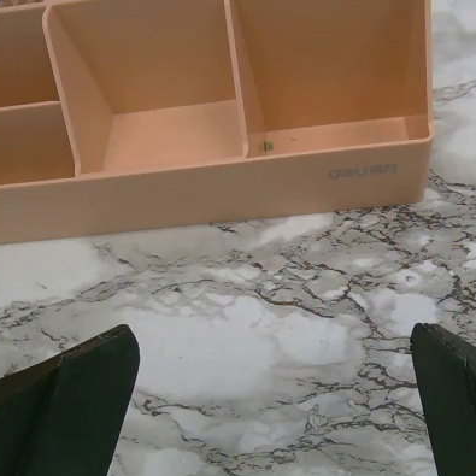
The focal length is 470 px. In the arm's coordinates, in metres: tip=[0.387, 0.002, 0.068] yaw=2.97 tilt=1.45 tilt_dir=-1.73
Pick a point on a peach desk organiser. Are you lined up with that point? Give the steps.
Peach desk organiser: pixel (172, 113)
Going straight down, the gripper lands at: (295, 393)
Error right in the picture ≈ -0.062 m
Error up in the picture ≈ 0.146 m
Picture right, in the arm's axes = (cos(yaw), sin(yaw)) = (cos(2.97), sin(2.97)) = (-0.985, 0.171)
Picture up, in the arm's axes = (-sin(yaw), cos(yaw)) = (-0.171, -0.985)
Move = error right * picture right + error up * picture up = -0.062 * (-0.985, 0.171) + 0.146 * (-0.171, -0.985) = (0.036, -0.154) m
Target = tip + move = (0.387, 0.002) + (0.036, -0.154) = (0.423, -0.152) m
Distance to move = sqrt(0.036^2 + (-0.154)^2) = 0.158 m
Lined up (within 0.02 m)? 0.158 >= 0.02, so no
